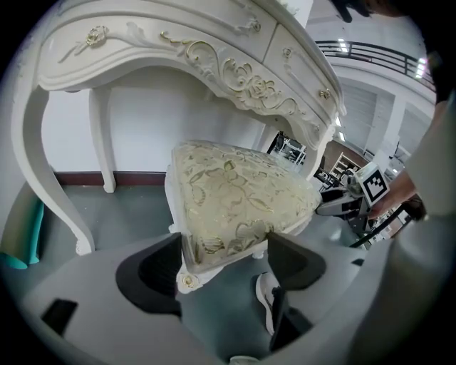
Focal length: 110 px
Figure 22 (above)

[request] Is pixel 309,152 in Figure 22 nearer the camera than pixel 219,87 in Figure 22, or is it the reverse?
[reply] Pixel 219,87 in Figure 22
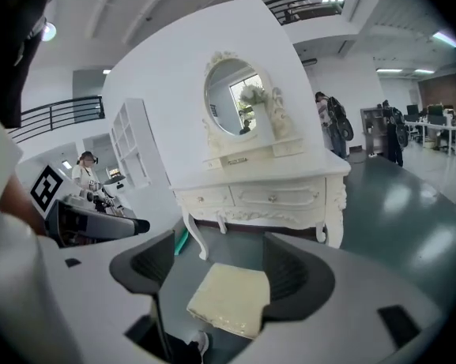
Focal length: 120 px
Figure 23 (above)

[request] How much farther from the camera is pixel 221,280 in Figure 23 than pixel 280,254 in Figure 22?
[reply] 14 inches
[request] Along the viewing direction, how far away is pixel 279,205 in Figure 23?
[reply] ~18 inches
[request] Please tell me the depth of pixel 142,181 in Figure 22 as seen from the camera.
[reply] ~23 inches
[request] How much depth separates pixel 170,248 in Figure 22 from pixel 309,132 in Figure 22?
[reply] ~8 inches
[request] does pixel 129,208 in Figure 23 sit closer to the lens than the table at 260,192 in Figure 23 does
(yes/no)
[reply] No
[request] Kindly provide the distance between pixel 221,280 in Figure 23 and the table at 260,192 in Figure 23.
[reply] ~16 inches
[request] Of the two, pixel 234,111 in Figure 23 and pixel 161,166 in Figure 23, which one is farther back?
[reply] Pixel 161,166 in Figure 23
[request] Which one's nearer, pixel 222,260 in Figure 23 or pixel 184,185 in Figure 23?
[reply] Pixel 184,185 in Figure 23
